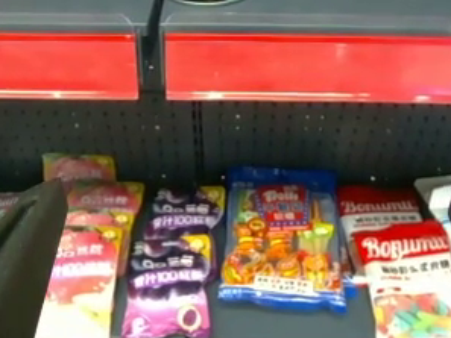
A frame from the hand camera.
The depth at the sachets at x=287, y=244 is 64.6cm.
The width across the sachets at x=287, y=244 works out to 14.8cm.
